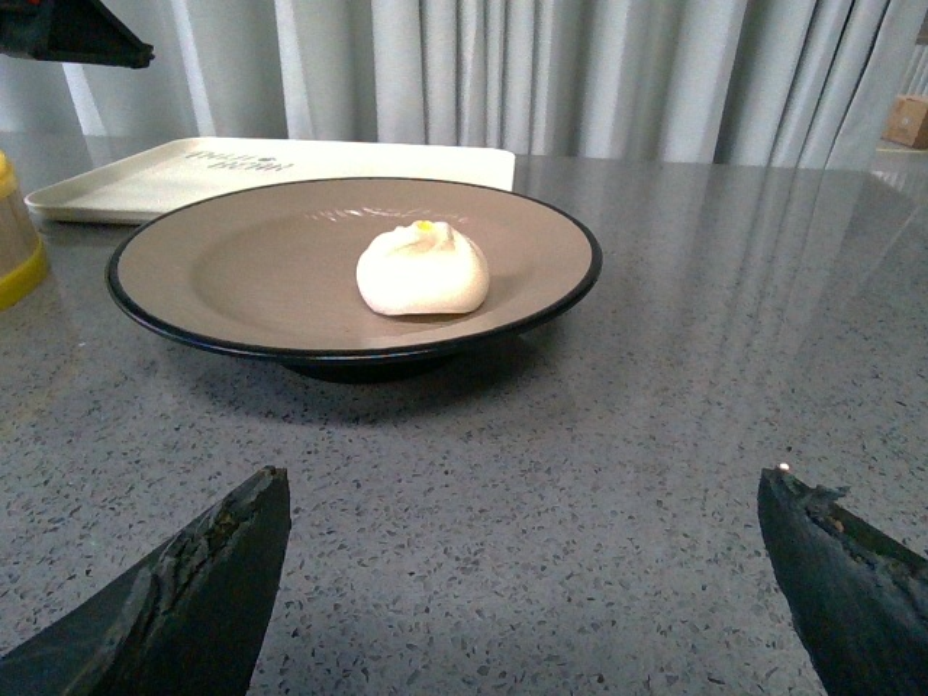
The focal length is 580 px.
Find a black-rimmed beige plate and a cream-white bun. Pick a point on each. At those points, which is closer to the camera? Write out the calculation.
Black-rimmed beige plate: pixel (219, 261), depth ≈ 29.0 cm
Cream-white bun: pixel (424, 270), depth ≈ 24.5 cm
Comparison: 24.5 < 29.0
Answer: cream-white bun
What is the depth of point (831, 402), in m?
0.256
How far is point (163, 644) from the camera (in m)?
0.065
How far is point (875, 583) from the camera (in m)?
0.074
